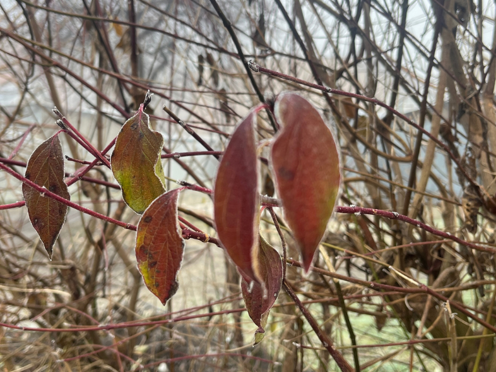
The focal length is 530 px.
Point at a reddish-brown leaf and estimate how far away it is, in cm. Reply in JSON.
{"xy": [304, 172], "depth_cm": 19.0}
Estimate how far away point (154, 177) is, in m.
0.273
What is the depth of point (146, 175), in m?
0.275
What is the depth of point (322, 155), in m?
0.194
